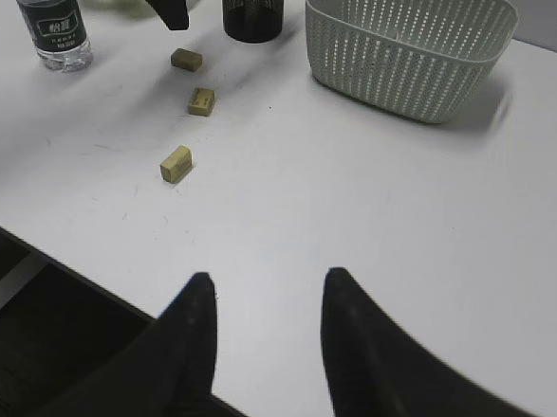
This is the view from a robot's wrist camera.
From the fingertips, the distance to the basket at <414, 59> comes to 391 mm.
